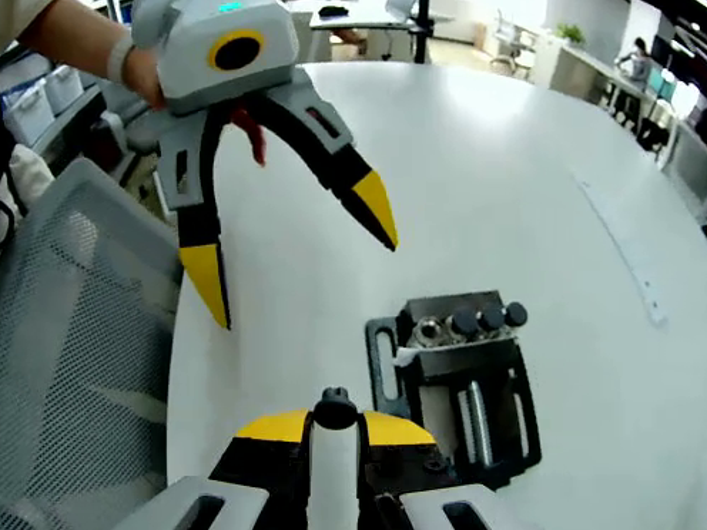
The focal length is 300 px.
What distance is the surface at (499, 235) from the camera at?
323 millimetres
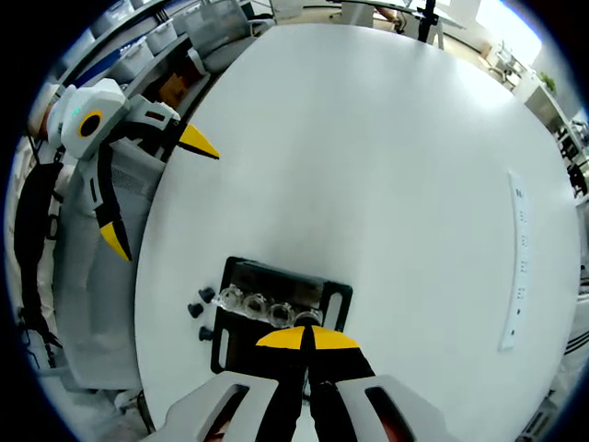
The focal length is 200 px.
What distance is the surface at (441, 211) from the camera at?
191 millimetres
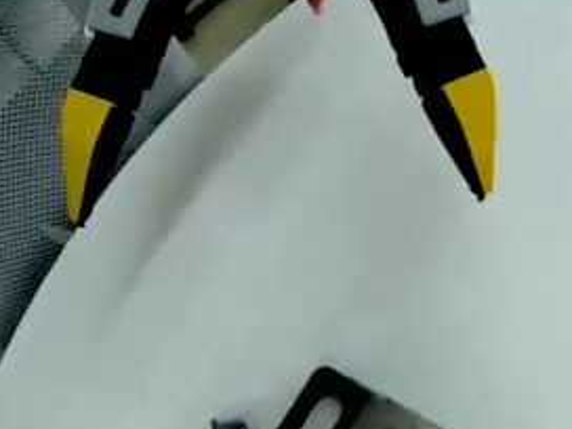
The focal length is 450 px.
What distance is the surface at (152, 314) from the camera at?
224 millimetres
